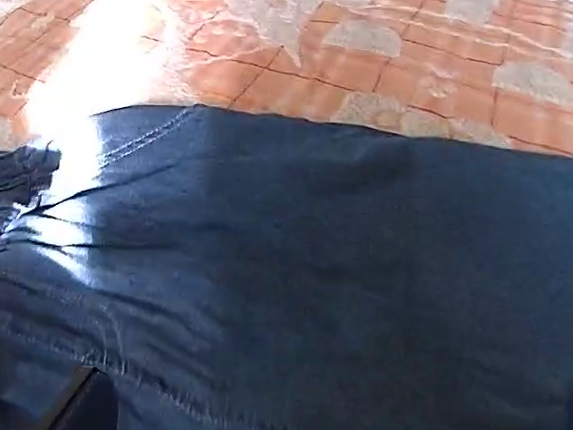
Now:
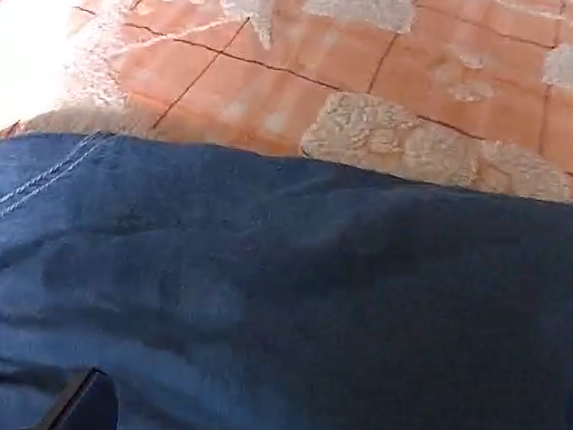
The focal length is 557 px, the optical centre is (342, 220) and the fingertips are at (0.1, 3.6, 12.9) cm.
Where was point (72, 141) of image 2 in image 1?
[176, 110]
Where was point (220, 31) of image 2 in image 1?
[263, 54]
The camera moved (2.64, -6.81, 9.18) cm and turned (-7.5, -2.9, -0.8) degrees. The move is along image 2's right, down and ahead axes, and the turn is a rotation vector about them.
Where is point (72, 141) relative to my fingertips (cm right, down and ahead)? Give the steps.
In image 1: (176, 110)
Lens distortion: too large to triangulate
Estimated depth ~ 18.6 cm
Right of the camera ~ -9.9 cm
Down from the camera ~ -2.9 cm
Offset = (right, down, depth) - fingertips = (-9.9, -2.9, 18.6) - (0.1, 3.6, 12.9) = (-10.0, -6.5, 5.7) cm
If I closed now, would that point be between the fingertips? no
